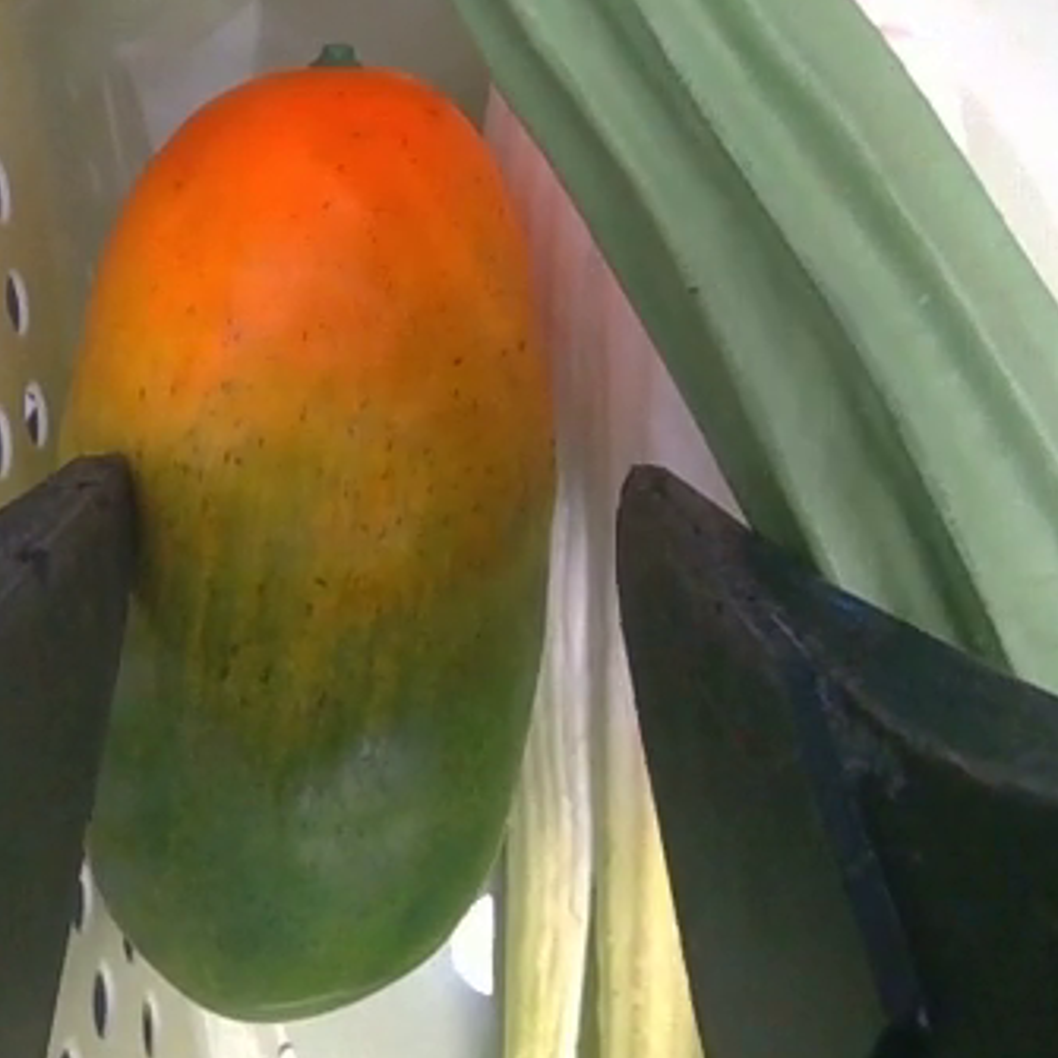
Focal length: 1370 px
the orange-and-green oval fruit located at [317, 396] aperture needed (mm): 42
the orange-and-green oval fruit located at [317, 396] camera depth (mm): 132
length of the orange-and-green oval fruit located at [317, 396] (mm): 98
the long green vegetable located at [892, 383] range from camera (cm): 10.6
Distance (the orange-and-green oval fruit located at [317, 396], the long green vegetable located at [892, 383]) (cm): 5.3
